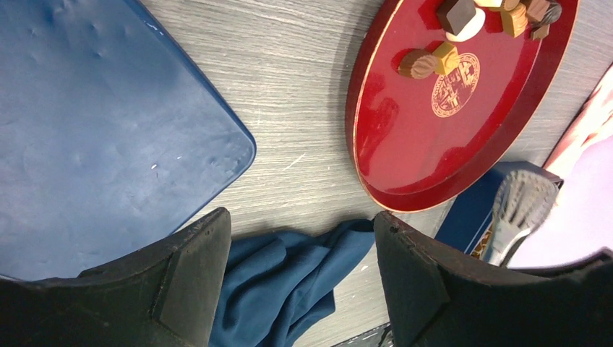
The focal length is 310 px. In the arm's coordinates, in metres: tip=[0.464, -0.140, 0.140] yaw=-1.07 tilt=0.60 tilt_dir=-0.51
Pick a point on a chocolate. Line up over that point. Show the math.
Chocolate: at (418, 64)
Where the gripper would land: (229, 131)
Gap right in the image ≈ 0.170 m
Gap up in the image ≈ 0.030 m
Image right, in the arm's axes = (cos(yaw), sin(yaw)) = (cos(-1.07), sin(-1.07)) = (0.480, -0.877)
Image up, in the arm's axes = (-sin(yaw), cos(yaw)) = (0.877, 0.480)
Move = gap right * image right + gap up * image up = 0.170 * (0.480, -0.877) + 0.030 * (0.877, 0.480) = (0.108, -0.135) m
New position = tip + move = (0.464, -0.140) + (0.108, -0.135) = (0.572, -0.275) m
Distance to move = sqrt(0.108^2 + (-0.135)^2) = 0.173 m
Lined up to begin with (within 0.02 m)? 0.173 >= 0.02, so no
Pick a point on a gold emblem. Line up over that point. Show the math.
Gold emblem: at (456, 84)
Where the gripper would land: (229, 131)
Gap right in the image ≈ 0.251 m
Gap up in the image ≈ -0.003 m
Image right, in the arm's axes = (cos(yaw), sin(yaw)) = (cos(-1.07), sin(-1.07)) = (0.480, -0.877)
Image up, in the arm's axes = (-sin(yaw), cos(yaw)) = (0.877, 0.480)
Move = gap right * image right + gap up * image up = 0.251 * (0.480, -0.877) + (-0.003) * (0.877, 0.480) = (0.118, -0.222) m
New position = tip + move = (0.464, -0.140) + (0.118, -0.222) = (0.582, -0.362) m
Distance to move = sqrt(0.118^2 + (-0.222)^2) = 0.251 m
Lined up to begin with (within 0.02 m)? 0.251 >= 0.02, so no
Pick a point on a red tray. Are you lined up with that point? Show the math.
Red tray: at (433, 128)
Where the gripper would land: (229, 131)
Gap right in the image ≈ 0.235 m
Gap up in the image ≈ -0.051 m
Image right, in the arm's axes = (cos(yaw), sin(yaw)) = (cos(-1.07), sin(-1.07)) = (0.480, -0.877)
Image up, in the arm's axes = (-sin(yaw), cos(yaw)) = (0.877, 0.480)
Move = gap right * image right + gap up * image up = 0.235 * (0.480, -0.877) + (-0.051) * (0.877, 0.480) = (0.068, -0.231) m
New position = tip + move = (0.464, -0.140) + (0.068, -0.231) = (0.532, -0.371) m
Distance to move = sqrt(0.068^2 + (-0.231)^2) = 0.241 m
Lined up (within 0.02 m)? 0.241 >= 0.02, so no
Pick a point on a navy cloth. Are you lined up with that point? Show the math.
Navy cloth: at (288, 267)
Where the gripper would land: (229, 131)
Gap right in the image ≈ 0.035 m
Gap up in the image ≈ -0.149 m
Image right, in the arm's axes = (cos(yaw), sin(yaw)) = (cos(-1.07), sin(-1.07)) = (0.480, -0.877)
Image up, in the arm's axes = (-sin(yaw), cos(yaw)) = (0.877, 0.480)
Move = gap right * image right + gap up * image up = 0.035 * (0.480, -0.877) + (-0.149) * (0.877, 0.480) = (-0.114, -0.102) m
New position = tip + move = (0.464, -0.140) + (-0.114, -0.102) = (0.350, -0.242) m
Distance to move = sqrt((-0.114)^2 + (-0.102)^2) = 0.153 m
Lined up (within 0.02 m)? 0.153 >= 0.02, so no
